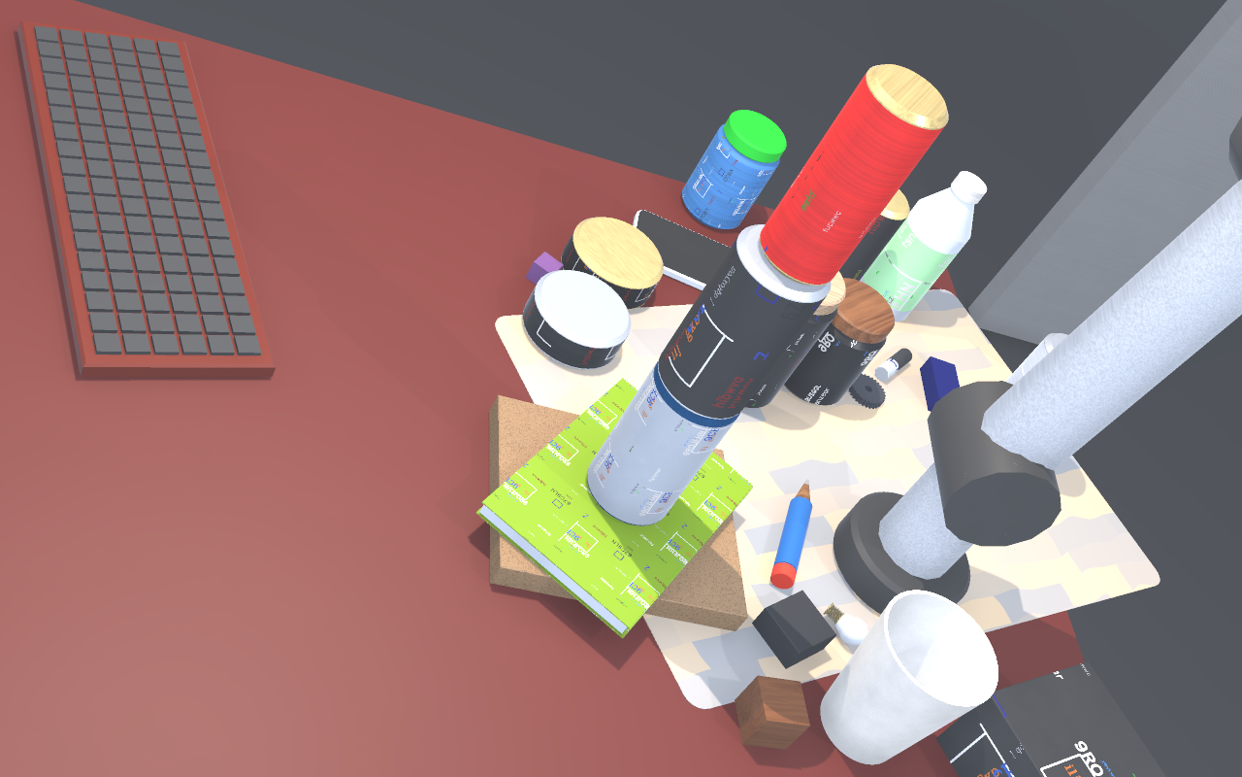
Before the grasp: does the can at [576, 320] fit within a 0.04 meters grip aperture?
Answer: no
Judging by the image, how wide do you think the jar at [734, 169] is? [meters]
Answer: 0.06 meters
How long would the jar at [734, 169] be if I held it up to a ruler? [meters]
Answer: 0.11 meters
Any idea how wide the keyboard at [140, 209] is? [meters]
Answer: 0.14 meters
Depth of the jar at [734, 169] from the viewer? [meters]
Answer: 1.32 meters
